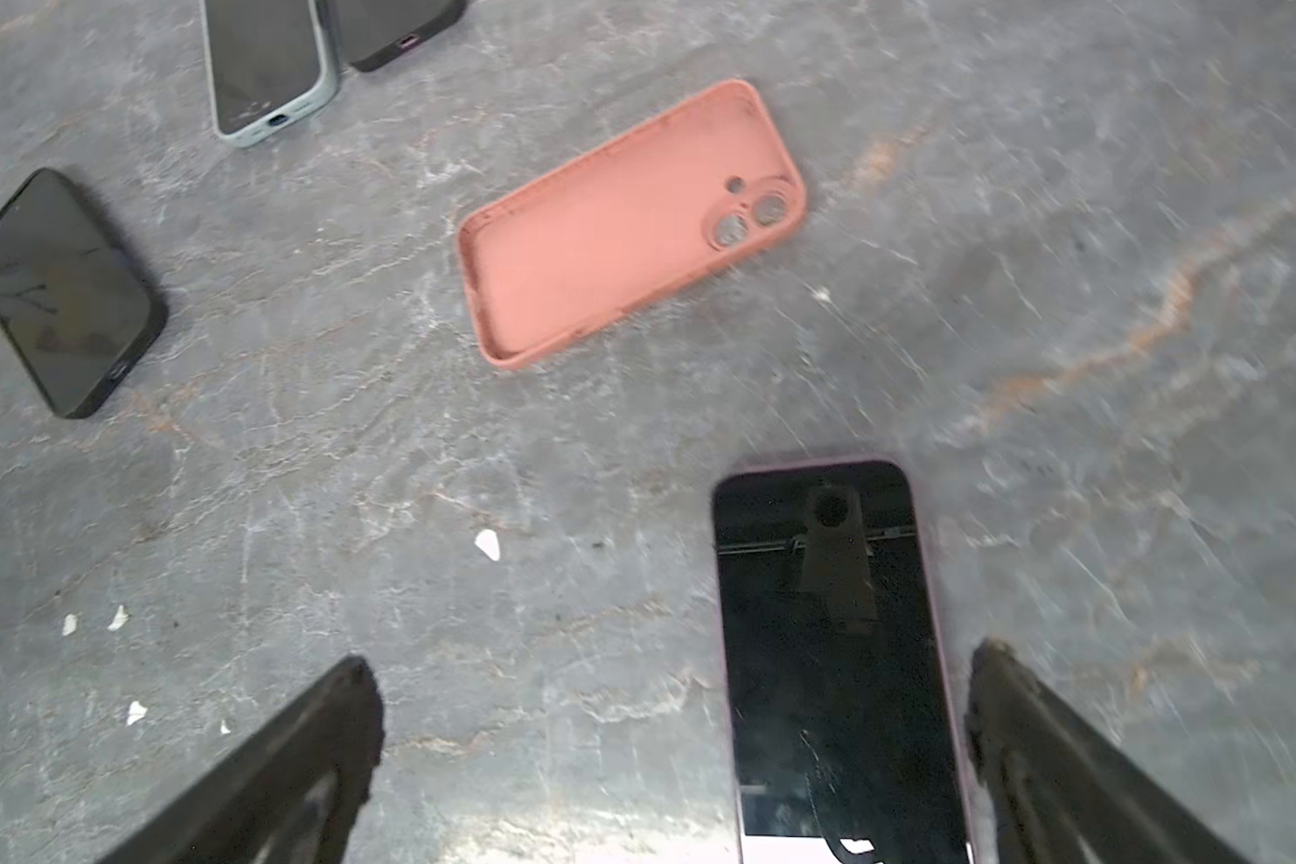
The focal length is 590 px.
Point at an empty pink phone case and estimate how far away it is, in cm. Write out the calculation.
Pixel: (629, 221)
Opposite edges: (468, 303), (785, 144)
Size in pixels = √((785 - 468)² + (303 - 144)²) = 355 px
True size ≈ 15.4 cm
Depth = focal length · true size / size in pixels = 590 · 15.4 / 355 = 25.6 cm
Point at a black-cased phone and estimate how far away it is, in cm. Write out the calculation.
Pixel: (65, 293)
Opposite edges: (4, 334), (127, 247)
Size in pixels = √((127 - 4)² + (334 - 247)²) = 151 px
True size ≈ 8.4 cm
Depth = focal length · true size / size in pixels = 590 · 8.4 / 151 = 32.8 cm
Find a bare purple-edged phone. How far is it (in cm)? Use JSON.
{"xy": [832, 667], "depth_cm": 19.4}
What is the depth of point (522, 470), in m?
0.246
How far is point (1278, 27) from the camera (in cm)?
22.0
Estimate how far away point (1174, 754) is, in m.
0.175
